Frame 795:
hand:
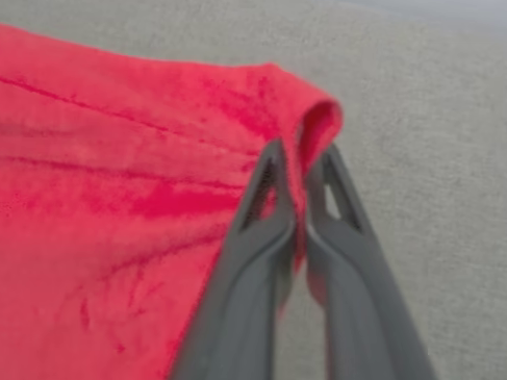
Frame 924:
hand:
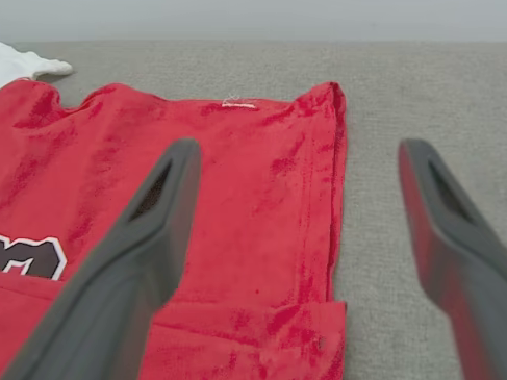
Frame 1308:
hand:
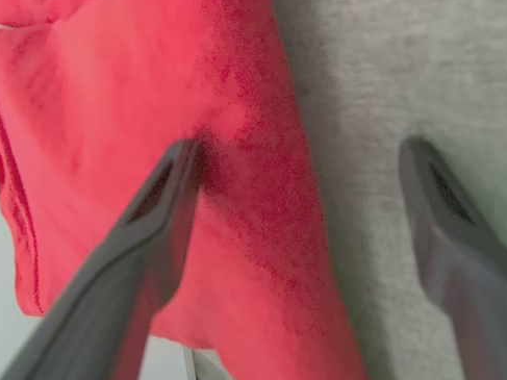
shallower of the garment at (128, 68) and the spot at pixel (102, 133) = garment at (128, 68)
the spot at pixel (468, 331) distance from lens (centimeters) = 7.6
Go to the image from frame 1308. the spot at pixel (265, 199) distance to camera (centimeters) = 11.1
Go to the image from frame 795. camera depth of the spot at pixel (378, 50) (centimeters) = 35.1
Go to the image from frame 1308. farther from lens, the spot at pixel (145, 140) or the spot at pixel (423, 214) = spot at pixel (145, 140)
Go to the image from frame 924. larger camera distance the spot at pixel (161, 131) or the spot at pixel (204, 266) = spot at pixel (161, 131)
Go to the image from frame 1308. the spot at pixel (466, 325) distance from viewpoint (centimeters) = 7.6
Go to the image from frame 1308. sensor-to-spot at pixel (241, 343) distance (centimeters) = 14.0
